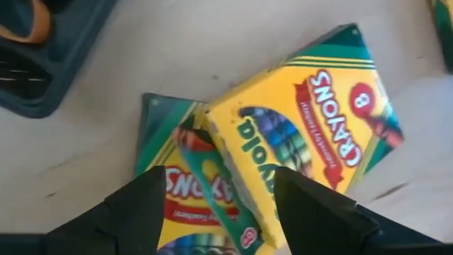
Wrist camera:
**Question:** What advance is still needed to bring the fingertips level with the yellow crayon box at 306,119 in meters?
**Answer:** Around 0.030 m forward.

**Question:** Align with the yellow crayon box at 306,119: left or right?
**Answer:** I'm going with right.

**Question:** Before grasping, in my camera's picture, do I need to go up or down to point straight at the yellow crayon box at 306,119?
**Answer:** Direction: up.

